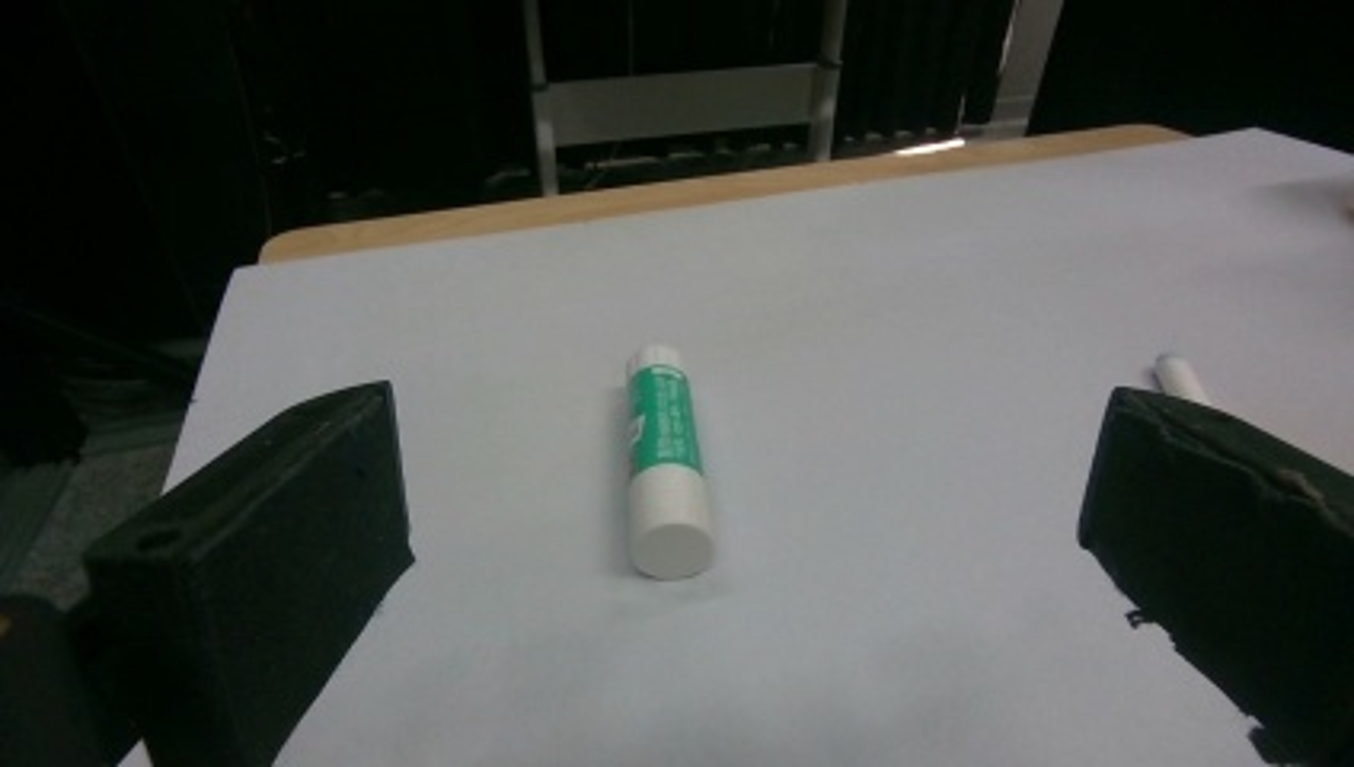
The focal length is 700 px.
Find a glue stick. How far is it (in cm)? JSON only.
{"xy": [669, 503], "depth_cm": 21.1}
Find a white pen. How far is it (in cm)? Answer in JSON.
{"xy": [1176, 378], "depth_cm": 28.7}
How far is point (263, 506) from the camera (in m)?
0.062
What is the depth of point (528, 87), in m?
1.654
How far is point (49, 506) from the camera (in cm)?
108.0
